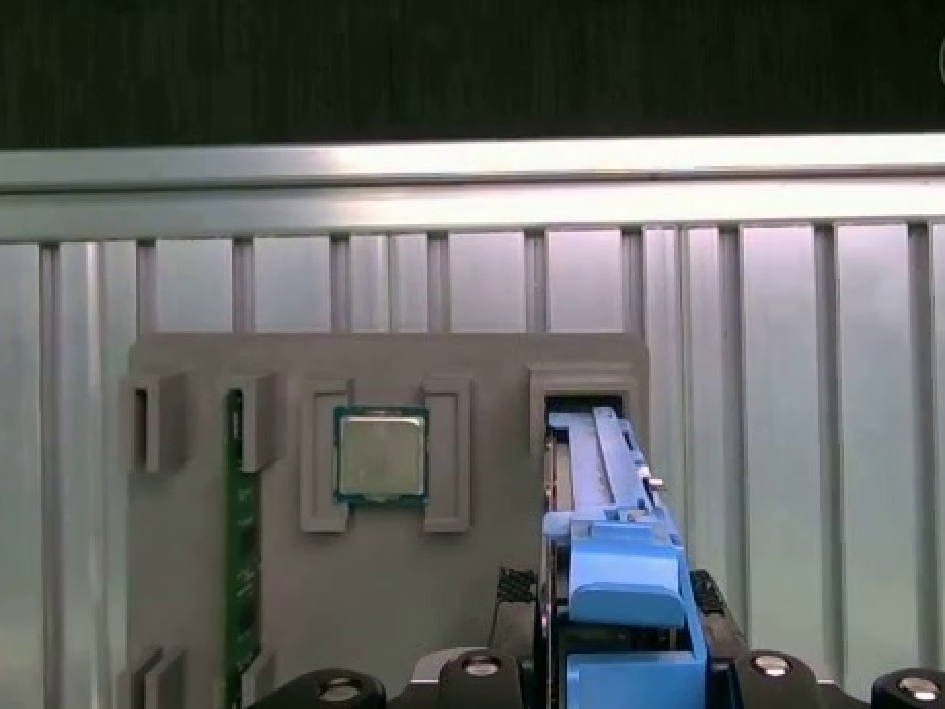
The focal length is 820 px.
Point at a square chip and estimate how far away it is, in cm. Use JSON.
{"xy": [379, 440], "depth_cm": 30.7}
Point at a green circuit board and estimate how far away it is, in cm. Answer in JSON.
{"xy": [241, 483], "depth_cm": 30.3}
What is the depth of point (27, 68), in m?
1.129
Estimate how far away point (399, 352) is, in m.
0.320
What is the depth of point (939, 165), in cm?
33.7
